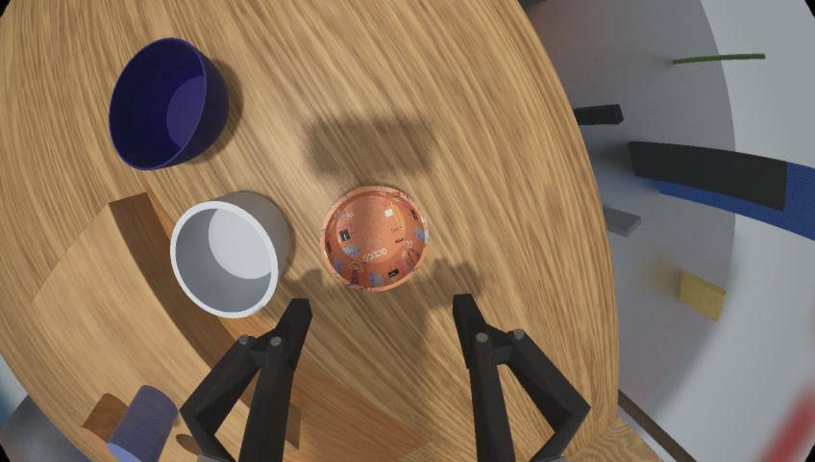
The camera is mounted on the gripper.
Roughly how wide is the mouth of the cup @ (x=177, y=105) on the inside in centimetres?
6.1 cm
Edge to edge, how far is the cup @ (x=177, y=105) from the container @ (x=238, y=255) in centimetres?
2.3 cm
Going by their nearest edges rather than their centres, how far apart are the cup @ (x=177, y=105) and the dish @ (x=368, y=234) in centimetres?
7.3 cm
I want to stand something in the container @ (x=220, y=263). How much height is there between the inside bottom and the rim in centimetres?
3.9 cm
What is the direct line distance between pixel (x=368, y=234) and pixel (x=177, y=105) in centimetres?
14.9 cm
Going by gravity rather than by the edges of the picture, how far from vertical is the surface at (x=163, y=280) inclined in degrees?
0 degrees
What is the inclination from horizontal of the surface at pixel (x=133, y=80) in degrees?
88 degrees
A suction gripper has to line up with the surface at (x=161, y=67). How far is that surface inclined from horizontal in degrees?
82 degrees
